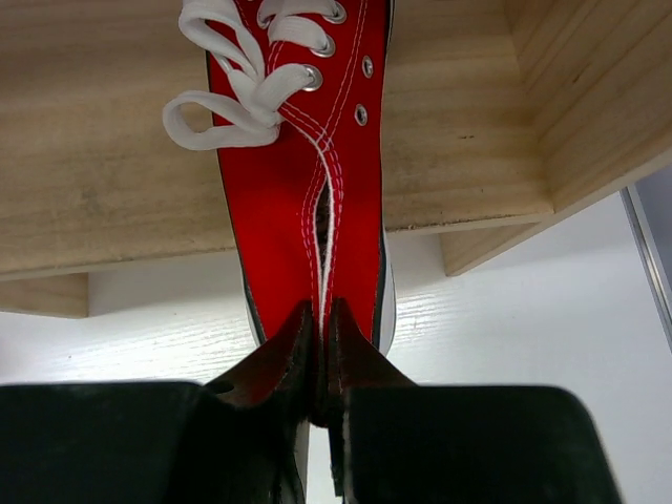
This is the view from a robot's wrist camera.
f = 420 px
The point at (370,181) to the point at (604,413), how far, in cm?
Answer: About 40.3cm.
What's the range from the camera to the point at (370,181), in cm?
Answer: About 16.2cm from the camera.
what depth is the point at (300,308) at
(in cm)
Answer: 13.0cm, roughly.
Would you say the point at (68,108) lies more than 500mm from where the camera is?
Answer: nope
